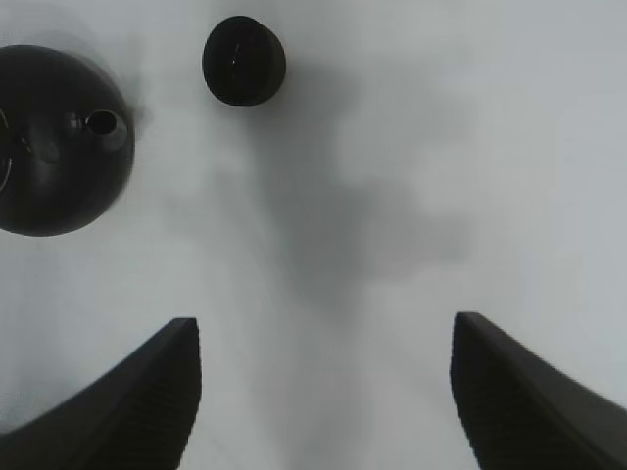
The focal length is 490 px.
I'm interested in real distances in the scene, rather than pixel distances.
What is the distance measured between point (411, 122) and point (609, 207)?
0.11m

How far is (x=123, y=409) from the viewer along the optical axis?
0.08 meters

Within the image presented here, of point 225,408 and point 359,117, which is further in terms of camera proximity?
point 225,408

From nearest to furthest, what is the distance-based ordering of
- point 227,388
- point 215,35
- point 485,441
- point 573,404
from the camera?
1. point 573,404
2. point 485,441
3. point 215,35
4. point 227,388

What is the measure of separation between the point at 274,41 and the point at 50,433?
0.839 ft

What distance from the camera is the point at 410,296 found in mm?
292

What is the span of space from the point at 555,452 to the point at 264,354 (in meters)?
0.28

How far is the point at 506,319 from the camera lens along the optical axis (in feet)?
0.89

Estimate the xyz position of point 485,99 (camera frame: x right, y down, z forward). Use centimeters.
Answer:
(9.2, -6.4, 26.4)

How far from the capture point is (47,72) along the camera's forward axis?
297 mm

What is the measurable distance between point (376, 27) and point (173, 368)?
239 millimetres

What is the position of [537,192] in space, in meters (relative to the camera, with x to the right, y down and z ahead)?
(0.117, -0.014, 0.258)

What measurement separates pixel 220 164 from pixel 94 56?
132 millimetres

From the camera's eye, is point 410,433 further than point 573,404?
Yes

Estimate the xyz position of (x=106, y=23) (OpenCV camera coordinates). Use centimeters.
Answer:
(-14.9, -14.1, 35.6)

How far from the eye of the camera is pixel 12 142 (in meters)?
0.29

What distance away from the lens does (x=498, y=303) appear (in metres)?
0.27

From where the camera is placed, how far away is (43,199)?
303mm

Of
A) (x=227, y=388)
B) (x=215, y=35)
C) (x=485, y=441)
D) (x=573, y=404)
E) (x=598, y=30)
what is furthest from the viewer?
(x=227, y=388)

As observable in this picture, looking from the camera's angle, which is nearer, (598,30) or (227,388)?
(598,30)

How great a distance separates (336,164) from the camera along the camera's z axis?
0.30 meters

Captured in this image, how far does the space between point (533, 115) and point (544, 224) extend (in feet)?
0.19

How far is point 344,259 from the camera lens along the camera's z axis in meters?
0.31
